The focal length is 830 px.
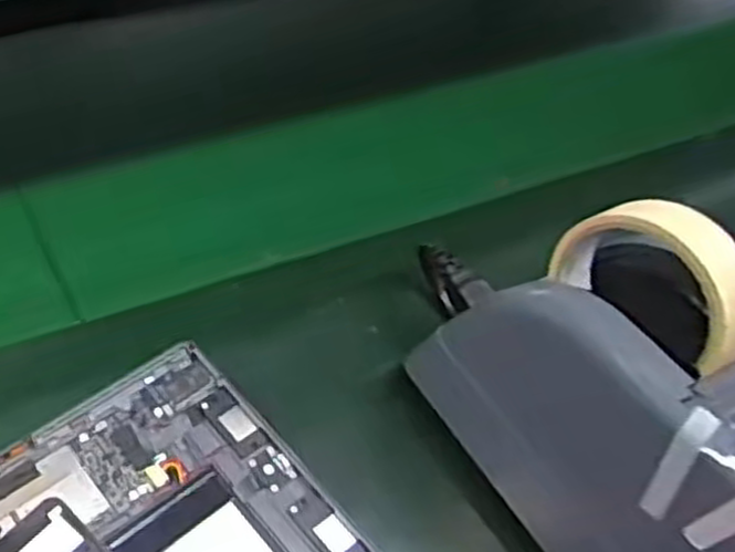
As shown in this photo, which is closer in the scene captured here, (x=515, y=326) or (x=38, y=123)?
(x=515, y=326)

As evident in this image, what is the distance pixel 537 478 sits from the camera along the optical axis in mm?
466

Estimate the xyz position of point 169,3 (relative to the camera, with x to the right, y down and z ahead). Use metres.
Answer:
(-0.330, -0.450, 1.353)

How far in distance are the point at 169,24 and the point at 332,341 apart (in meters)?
1.011

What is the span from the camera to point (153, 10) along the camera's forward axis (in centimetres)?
135.8

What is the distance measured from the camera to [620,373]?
1.336 feet

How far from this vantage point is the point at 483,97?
4.346 ft

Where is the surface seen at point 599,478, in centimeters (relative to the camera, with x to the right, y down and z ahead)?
(10.3, 9.7, 43.6)

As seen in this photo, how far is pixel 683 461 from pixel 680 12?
113.1 cm

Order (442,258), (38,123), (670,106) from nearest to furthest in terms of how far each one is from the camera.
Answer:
(442,258) → (670,106) → (38,123)

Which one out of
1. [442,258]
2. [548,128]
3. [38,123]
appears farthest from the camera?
[38,123]

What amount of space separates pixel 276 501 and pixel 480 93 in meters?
1.015

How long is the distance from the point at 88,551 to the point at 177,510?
0.069 meters

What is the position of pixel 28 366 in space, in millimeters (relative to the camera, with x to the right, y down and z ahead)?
(-199, 53, 458)

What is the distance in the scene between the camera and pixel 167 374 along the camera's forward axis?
0.431 m

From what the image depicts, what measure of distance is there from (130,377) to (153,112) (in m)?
1.104

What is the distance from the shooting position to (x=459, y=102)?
1360 millimetres

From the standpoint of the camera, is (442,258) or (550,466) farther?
(442,258)

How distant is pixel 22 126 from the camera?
4.625 ft

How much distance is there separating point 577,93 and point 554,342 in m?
0.859

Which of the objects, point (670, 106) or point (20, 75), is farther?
point (20, 75)

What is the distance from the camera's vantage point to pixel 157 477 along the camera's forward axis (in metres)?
0.395

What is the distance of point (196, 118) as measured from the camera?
1.444m
